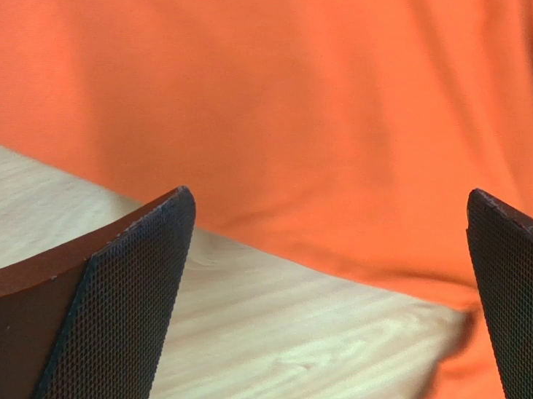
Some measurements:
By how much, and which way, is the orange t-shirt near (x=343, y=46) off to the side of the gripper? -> Right 0.6cm.
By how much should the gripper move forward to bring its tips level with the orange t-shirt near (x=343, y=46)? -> Approximately 13.1cm.
